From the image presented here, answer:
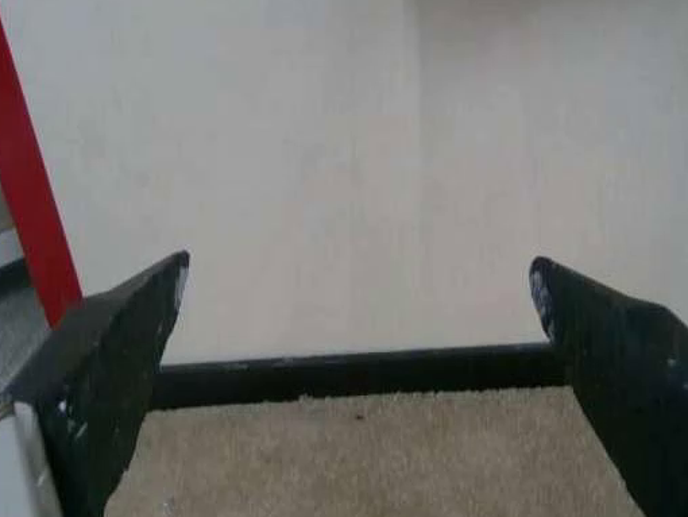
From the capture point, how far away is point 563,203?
1.633ft

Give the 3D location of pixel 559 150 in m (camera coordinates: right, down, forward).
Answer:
(0.228, -0.086, 0.474)

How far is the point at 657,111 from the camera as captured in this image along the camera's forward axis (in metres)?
0.461

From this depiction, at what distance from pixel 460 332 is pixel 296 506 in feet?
0.845

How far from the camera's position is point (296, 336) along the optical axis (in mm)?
555

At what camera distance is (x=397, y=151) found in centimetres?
46.9

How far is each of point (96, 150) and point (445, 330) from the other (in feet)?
1.435

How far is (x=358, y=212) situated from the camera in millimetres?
494

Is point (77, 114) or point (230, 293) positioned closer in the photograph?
point (77, 114)

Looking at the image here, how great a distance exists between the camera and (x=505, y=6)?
1.374 feet

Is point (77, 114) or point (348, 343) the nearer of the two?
point (77, 114)

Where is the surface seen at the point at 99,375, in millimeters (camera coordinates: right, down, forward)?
(-47, 17, 81)

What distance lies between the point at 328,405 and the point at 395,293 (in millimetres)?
148

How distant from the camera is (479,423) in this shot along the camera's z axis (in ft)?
1.816

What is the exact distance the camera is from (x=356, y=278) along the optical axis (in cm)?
52.6

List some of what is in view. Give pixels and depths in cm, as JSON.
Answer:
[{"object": "black baseboard", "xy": [352, 371], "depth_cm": 57.3}, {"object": "red post", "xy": [3, 143], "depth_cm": 58.2}]

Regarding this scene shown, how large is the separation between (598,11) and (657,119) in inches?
4.51
